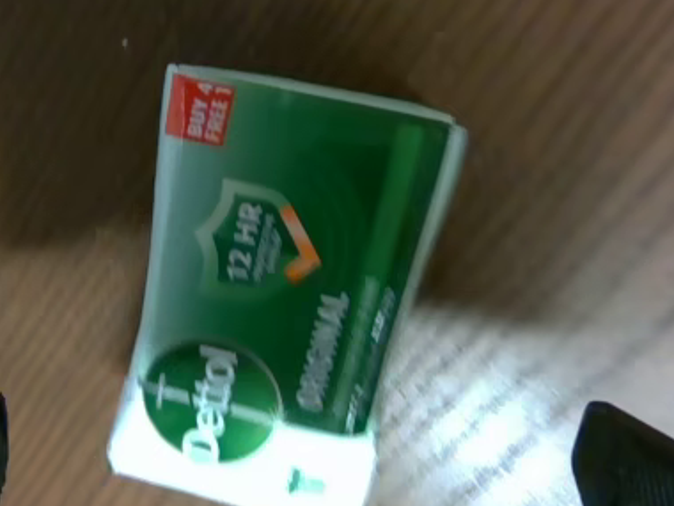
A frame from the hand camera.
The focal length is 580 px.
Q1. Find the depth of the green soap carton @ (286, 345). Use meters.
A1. 0.105

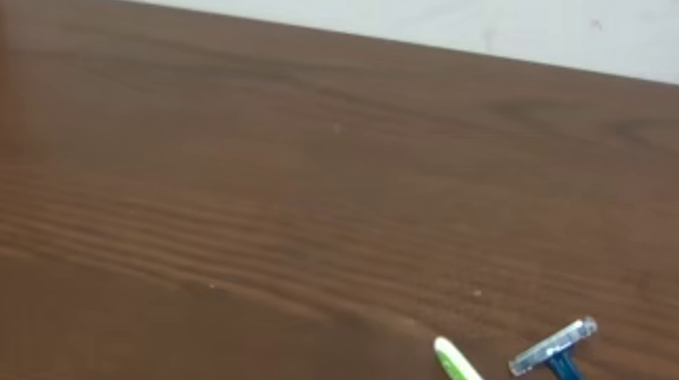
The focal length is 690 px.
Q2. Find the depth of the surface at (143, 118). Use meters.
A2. 0.496

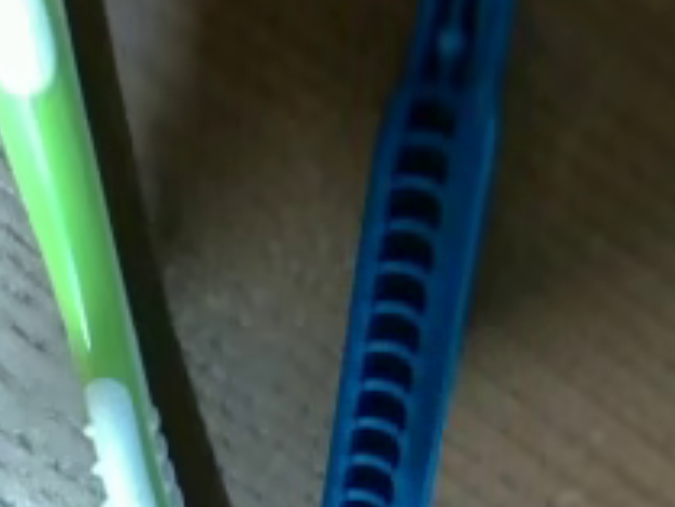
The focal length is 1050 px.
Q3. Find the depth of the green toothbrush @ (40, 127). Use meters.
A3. 0.098

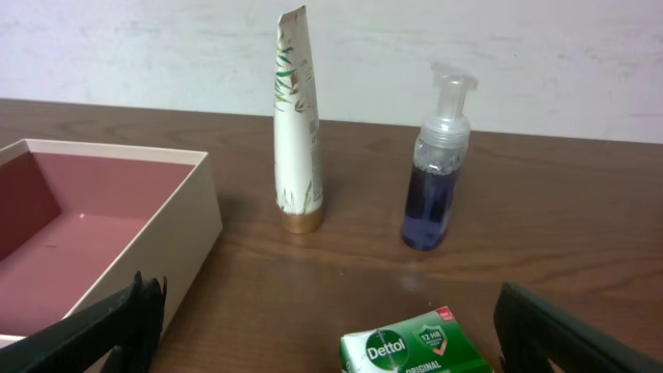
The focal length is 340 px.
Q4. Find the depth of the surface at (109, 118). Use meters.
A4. 0.599

